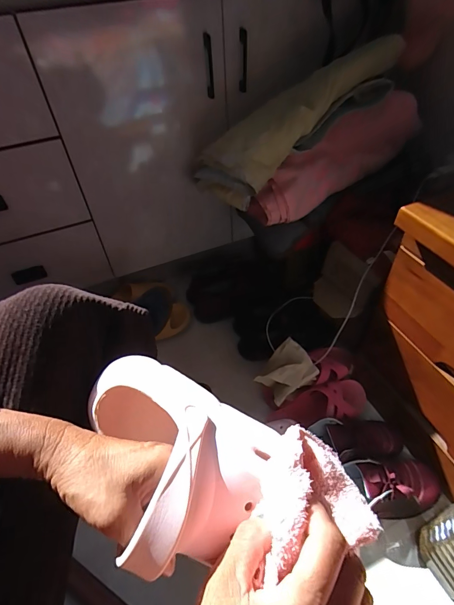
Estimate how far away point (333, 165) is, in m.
0.719
